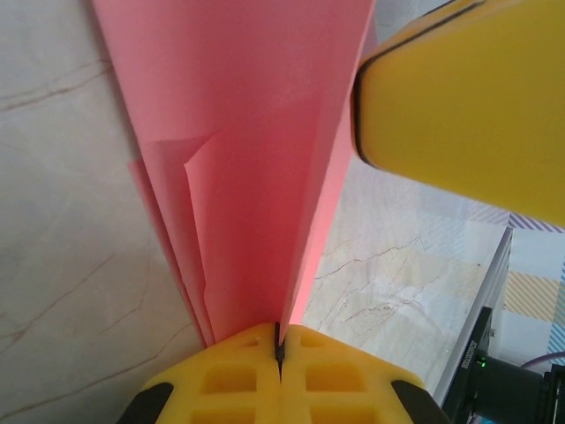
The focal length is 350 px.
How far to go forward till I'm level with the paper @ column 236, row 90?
0.6 cm from the fingertips.
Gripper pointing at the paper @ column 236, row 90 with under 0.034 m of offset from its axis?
No.
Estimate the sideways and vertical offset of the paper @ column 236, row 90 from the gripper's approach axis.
Move 0.9 cm left and 6.4 cm up.
